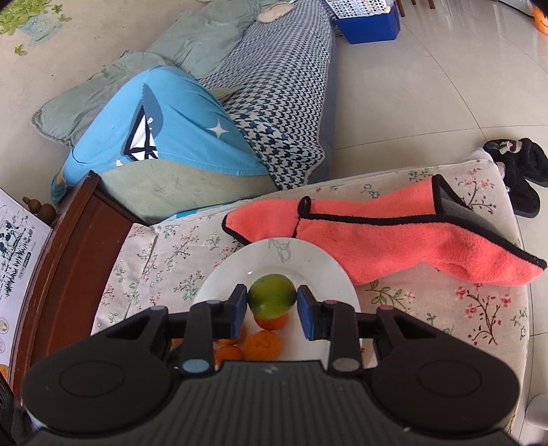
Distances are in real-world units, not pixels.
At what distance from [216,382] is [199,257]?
326 millimetres

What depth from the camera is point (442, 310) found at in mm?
166

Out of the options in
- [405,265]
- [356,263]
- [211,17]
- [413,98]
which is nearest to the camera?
[405,265]

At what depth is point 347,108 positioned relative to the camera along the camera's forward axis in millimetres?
893

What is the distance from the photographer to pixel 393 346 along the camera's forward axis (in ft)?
0.20

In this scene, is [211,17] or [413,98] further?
[211,17]

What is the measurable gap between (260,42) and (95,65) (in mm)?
685

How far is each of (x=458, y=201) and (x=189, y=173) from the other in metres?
0.34

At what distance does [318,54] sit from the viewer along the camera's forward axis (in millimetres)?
776

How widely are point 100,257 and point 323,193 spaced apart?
42.3cm

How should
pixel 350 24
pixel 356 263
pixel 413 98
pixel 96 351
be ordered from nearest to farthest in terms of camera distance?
pixel 96 351
pixel 356 263
pixel 413 98
pixel 350 24

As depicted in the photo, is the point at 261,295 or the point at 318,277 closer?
the point at 261,295

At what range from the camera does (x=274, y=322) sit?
0.696 feet

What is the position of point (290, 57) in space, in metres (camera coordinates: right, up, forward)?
(0.058, 0.492, 0.601)

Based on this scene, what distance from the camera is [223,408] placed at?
1.69 inches

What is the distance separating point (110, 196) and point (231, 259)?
1.171 ft

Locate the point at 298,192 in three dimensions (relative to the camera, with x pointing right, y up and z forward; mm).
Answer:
(35, 49, 318)

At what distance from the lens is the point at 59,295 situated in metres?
0.33

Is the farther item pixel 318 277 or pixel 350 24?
pixel 350 24

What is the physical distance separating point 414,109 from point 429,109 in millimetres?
57

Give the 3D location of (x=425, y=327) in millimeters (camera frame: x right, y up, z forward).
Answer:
(51, -32, 69)

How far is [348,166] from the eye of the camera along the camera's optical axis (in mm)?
739

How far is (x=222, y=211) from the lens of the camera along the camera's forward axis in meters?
0.38
